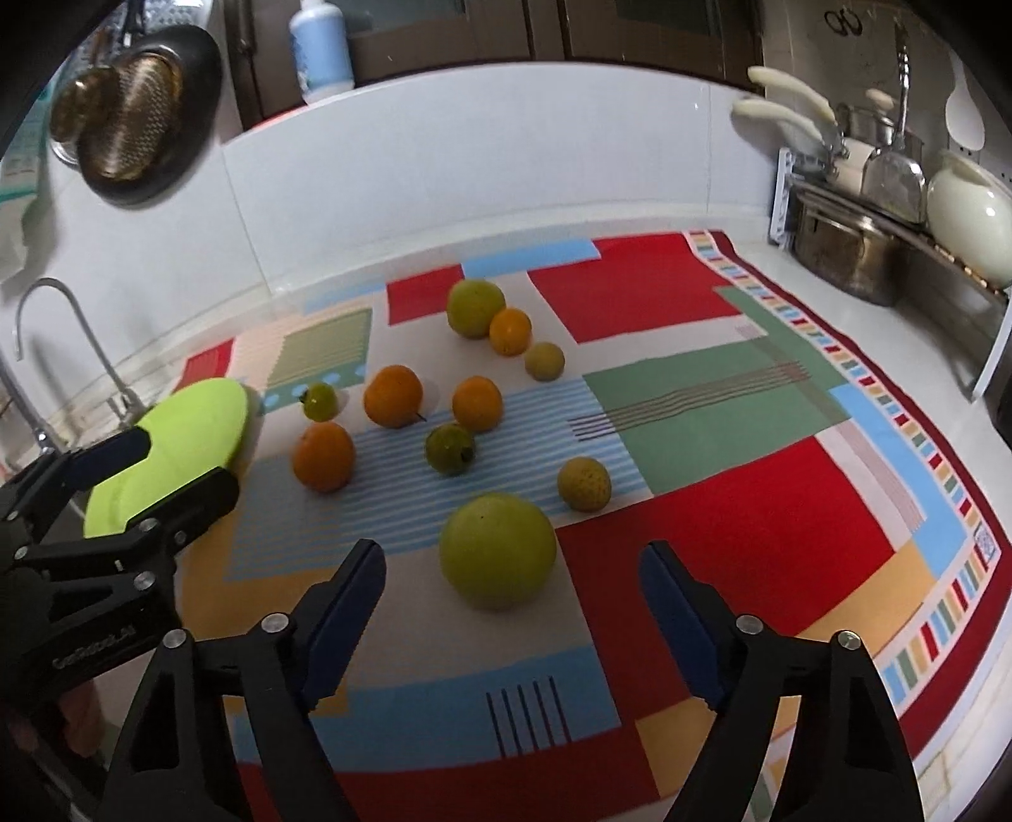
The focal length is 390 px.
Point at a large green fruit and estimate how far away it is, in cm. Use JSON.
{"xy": [497, 543], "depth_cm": 14.4}
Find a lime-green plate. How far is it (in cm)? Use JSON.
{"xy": [195, 426], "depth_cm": 28.3}
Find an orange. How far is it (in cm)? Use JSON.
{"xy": [324, 449], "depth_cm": 20.5}
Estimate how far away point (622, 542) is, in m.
0.18
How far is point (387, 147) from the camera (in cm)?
31.6
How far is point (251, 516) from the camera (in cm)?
21.3
